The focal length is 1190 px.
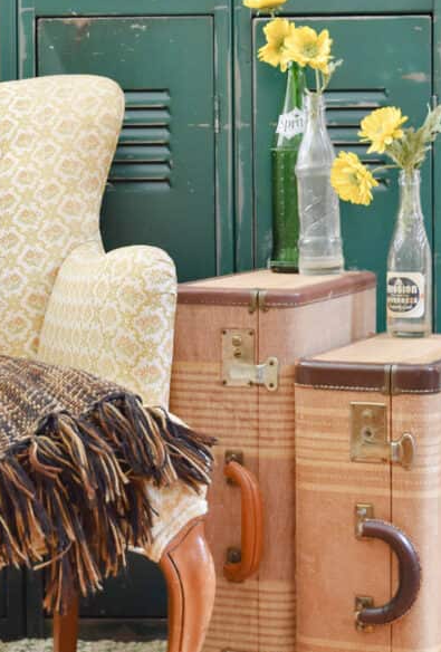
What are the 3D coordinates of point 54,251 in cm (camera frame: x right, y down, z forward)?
(-25, -11, 179)

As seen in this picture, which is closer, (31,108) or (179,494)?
(179,494)

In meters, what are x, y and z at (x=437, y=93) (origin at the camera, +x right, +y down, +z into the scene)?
(0.37, -0.39, 2.00)

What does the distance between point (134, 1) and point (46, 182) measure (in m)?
0.40

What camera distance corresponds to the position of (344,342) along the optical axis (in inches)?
66.6

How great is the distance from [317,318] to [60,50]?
75 cm

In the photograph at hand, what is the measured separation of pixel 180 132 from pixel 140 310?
2.23 ft

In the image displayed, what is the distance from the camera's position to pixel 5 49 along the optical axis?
2.01 metres

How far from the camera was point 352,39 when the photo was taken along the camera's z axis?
79.0 inches

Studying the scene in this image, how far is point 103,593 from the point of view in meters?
2.02

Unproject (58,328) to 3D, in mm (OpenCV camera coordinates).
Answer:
(-218, 4, 1602)

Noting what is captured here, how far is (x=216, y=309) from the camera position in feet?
4.98

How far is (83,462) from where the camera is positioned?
3.91 feet

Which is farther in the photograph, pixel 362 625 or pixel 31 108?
pixel 31 108

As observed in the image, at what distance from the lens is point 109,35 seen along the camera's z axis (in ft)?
6.58

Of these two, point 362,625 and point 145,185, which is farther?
point 145,185

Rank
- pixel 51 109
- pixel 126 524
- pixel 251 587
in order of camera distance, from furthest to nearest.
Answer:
1. pixel 51 109
2. pixel 251 587
3. pixel 126 524

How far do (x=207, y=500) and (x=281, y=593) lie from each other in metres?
0.16

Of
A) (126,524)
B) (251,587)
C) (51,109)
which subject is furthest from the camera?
(51,109)

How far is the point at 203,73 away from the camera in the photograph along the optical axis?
6.60 feet

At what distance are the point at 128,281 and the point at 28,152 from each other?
1.56 feet

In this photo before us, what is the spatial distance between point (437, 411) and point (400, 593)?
22 centimetres

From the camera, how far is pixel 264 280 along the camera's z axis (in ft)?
5.49
